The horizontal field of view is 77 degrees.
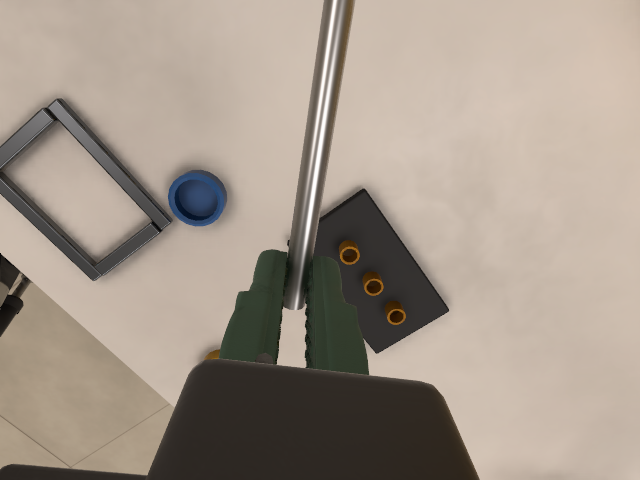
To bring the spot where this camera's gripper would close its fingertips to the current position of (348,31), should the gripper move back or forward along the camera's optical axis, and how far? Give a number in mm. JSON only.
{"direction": "back", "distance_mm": 38}

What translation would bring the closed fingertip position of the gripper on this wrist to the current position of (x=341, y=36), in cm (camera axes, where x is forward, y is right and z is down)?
(-4.0, 1.6, -7.8)

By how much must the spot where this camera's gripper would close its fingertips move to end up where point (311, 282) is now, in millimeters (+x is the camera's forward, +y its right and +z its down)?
(-19, 6, 3)

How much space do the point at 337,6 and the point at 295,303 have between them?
0.348 ft

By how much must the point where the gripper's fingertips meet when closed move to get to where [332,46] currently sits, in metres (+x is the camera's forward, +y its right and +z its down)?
(-0.039, 0.013, -0.075)

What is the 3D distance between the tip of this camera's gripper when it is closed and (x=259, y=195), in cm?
17.5

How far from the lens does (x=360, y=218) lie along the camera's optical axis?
0.33 m

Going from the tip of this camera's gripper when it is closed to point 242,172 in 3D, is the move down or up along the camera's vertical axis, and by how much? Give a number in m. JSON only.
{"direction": "up", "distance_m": 0.067}

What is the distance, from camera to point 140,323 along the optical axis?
14.69 inches

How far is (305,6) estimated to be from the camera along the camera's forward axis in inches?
11.09

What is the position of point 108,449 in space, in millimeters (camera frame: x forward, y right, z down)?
(1428, -750, 743)

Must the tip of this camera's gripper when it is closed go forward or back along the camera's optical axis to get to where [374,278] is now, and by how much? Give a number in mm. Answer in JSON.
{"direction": "forward", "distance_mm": 167}

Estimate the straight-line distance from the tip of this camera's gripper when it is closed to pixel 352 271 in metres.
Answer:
0.18

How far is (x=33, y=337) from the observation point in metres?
1.25

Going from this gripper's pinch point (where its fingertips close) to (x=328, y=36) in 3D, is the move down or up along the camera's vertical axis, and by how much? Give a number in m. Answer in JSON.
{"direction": "up", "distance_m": 0.078}

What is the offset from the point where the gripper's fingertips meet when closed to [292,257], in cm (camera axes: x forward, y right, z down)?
(-1.2, -0.1, -0.6)

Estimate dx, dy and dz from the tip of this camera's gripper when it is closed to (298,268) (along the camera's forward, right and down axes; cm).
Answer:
(-1.1, 0.1, -0.2)

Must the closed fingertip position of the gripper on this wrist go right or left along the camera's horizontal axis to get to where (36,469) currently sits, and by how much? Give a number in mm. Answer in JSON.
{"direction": "left", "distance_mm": 29}
